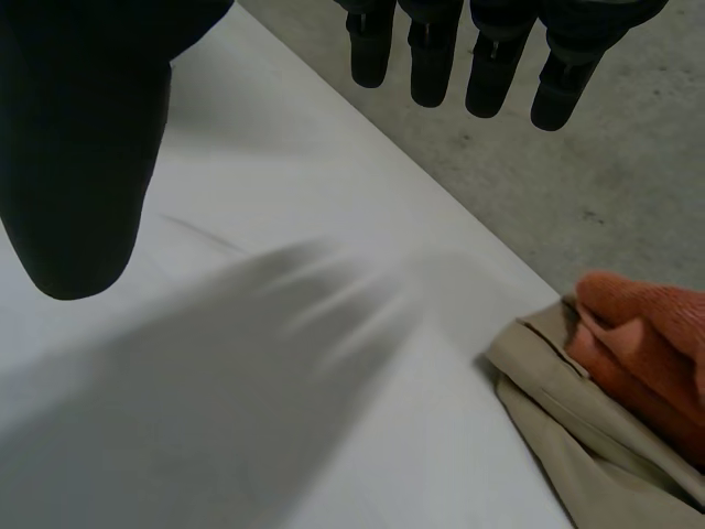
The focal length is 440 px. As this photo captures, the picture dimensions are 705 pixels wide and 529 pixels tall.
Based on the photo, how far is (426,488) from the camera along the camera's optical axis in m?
0.183

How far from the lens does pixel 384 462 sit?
18.0 cm

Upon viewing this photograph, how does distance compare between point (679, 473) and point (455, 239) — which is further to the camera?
point (455, 239)

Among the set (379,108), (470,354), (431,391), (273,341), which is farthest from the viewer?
(379,108)

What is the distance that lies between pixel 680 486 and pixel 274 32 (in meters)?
0.782

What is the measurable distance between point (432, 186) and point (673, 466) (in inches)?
17.94

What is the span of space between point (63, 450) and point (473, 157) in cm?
62.1

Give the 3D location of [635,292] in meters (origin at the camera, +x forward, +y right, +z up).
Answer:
(0.271, 0.180, -0.020)

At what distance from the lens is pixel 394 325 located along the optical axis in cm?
26.4

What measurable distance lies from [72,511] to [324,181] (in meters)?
0.295

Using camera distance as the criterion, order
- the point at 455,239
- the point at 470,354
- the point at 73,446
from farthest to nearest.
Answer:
1. the point at 455,239
2. the point at 470,354
3. the point at 73,446

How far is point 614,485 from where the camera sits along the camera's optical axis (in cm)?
22.1

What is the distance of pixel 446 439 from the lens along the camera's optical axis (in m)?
0.215

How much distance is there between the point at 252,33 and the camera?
63.3 cm

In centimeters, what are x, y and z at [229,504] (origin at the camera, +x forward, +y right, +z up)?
(13.0, -3.6, -7.3)

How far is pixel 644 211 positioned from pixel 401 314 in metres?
0.460

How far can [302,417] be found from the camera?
6.72 inches

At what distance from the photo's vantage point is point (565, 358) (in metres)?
0.268

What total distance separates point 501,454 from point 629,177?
480mm

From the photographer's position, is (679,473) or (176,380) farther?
(679,473)

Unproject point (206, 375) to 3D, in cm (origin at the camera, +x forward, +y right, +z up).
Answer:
(15.8, -5.2, -4.2)

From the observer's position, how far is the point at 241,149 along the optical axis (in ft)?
1.031
